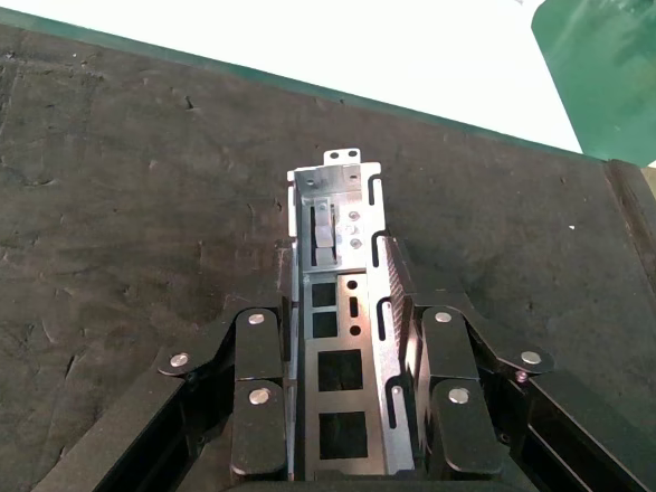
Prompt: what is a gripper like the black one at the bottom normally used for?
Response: grabbing and holding things

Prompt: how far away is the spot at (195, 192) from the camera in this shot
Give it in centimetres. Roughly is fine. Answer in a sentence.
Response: Seen from the camera, the spot at (195, 192) lies at a depth of 19cm.

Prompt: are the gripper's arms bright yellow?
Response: no, the gripper's arms are black.

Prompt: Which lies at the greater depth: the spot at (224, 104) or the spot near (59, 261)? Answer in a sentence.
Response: Of the spot at (224, 104) and the spot near (59, 261), the more distant from the viewpoint is the spot at (224, 104).

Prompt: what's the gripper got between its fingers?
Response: it has a long silver metal part with slots and square holes in it.

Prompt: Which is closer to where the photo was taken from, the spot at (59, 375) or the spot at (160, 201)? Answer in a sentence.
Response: Comparing how far the spot at (59, 375) and the spot at (160, 201) are from the camera, the nearer is the spot at (59, 375).

